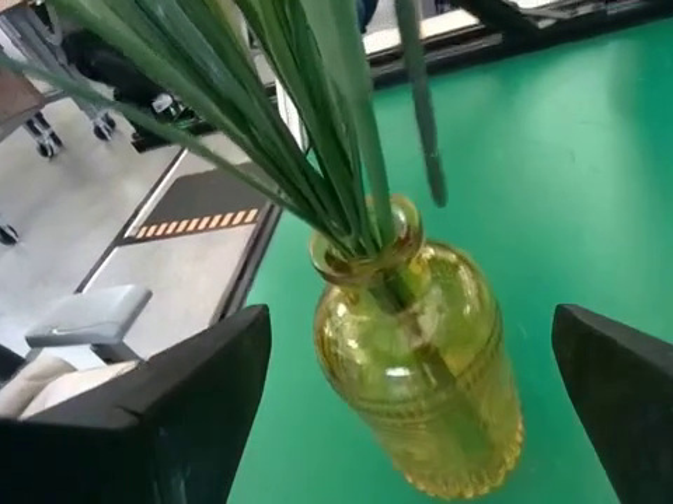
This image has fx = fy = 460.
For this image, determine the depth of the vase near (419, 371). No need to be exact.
0.13 metres.
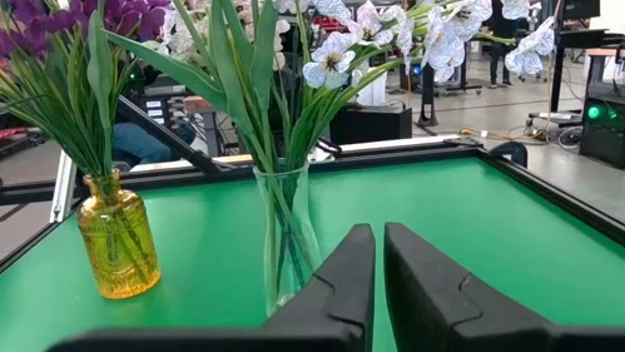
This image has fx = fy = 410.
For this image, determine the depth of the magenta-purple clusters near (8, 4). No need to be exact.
0.36 metres.
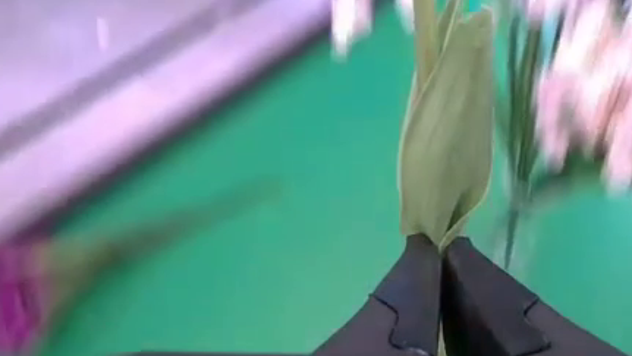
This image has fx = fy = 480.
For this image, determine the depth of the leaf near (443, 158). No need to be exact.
0.11 metres.
